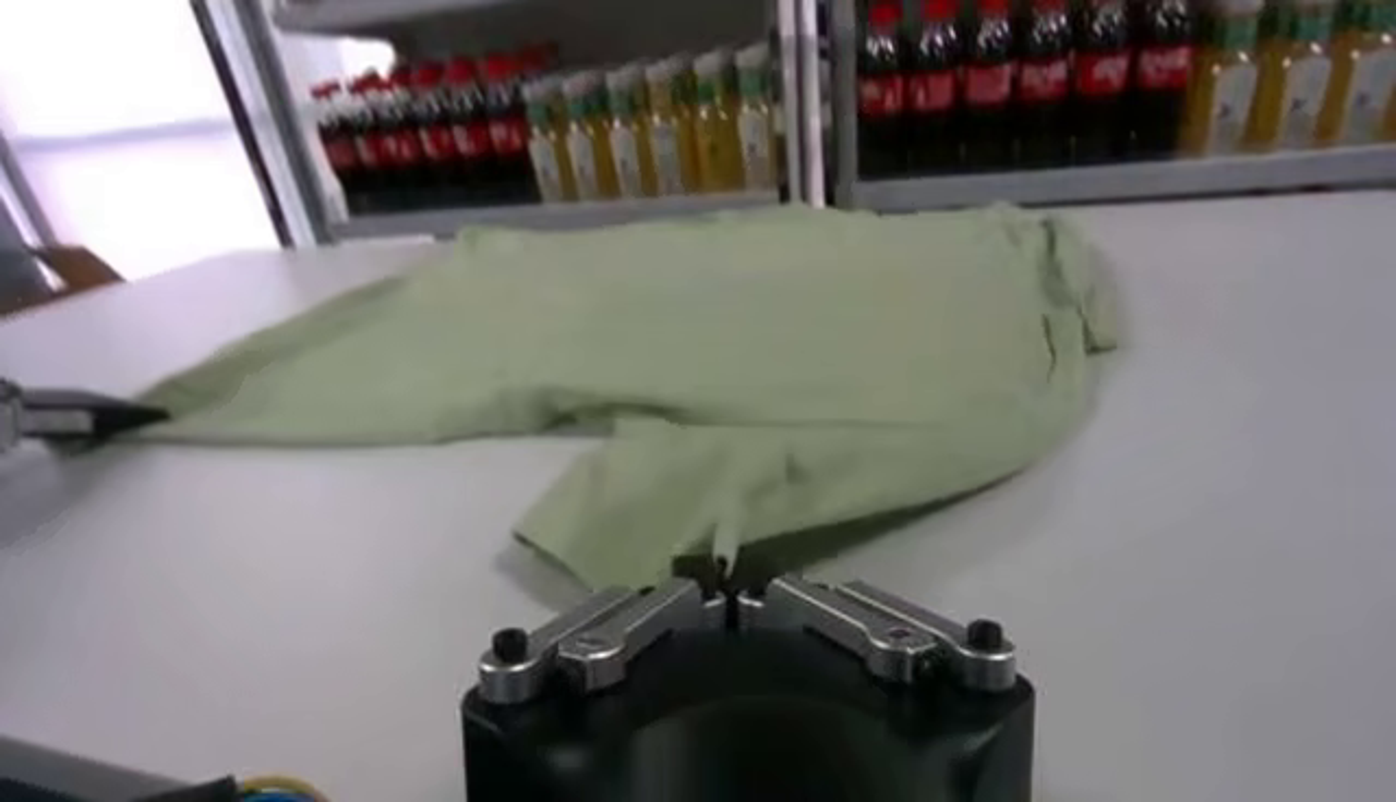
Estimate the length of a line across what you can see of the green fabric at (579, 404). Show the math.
Actual span ≈ 49.7 cm
Opposite edges: (149, 434), (1089, 369)
Apparent span = √((1089 - 149)² + (434 - 369)²) = 942 px
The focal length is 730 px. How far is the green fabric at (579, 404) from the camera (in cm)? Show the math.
Distance = focal length · actual span / apparent span = 730 · 49.7 / 942 = 38.5 cm
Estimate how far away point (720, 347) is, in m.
0.418
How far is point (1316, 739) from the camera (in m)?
0.167
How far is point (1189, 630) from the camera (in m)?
0.199
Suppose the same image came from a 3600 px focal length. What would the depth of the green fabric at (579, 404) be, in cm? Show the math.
Distance = focal length · actual span / apparent span = 3600 · 49.7 / 942 = 189.9 cm
